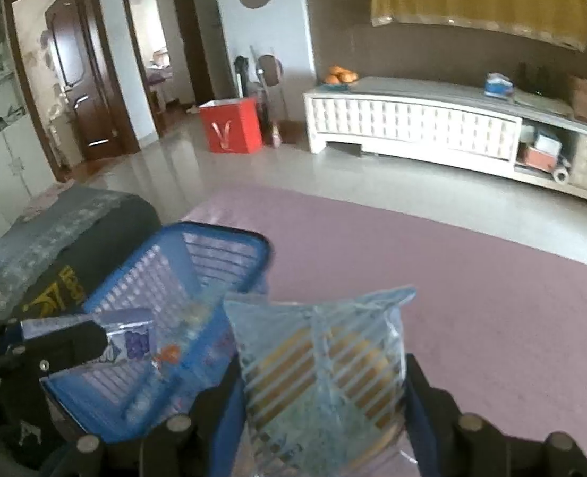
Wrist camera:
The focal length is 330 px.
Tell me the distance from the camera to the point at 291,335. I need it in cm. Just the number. 9.9
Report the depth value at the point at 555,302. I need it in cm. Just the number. 32.5
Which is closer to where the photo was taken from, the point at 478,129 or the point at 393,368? point at 393,368
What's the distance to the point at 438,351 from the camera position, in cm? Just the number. 31.8
